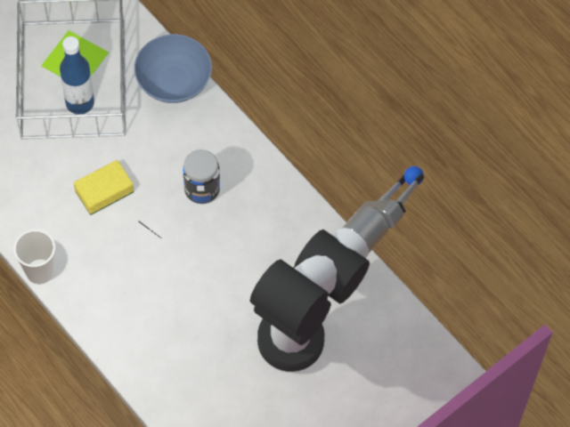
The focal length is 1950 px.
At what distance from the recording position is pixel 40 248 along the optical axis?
12.458 feet

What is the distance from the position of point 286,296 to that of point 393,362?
348mm

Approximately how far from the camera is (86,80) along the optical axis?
3882mm

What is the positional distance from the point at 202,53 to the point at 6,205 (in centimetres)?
50.9

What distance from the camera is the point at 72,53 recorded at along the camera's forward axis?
12.456 ft

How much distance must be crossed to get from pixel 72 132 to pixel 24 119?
0.112 meters

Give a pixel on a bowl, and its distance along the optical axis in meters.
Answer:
[173,68], 4.030 meters

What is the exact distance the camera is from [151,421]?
369.2cm

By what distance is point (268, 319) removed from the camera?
3.605 meters

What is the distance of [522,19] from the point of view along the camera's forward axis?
16.814 ft

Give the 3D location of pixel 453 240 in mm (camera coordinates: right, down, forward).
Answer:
(419, 67, 4835)

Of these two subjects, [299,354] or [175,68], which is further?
[175,68]

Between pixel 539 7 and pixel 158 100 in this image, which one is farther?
pixel 539 7

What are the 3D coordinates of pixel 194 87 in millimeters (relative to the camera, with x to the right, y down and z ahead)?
(-186, -259, 4005)

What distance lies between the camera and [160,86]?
401.1 centimetres

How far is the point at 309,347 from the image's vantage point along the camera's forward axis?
12.227 ft

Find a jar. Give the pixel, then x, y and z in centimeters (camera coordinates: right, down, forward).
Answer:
(201, 176), at (-16.3, -7.2, 380.3)

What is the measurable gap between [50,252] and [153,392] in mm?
344
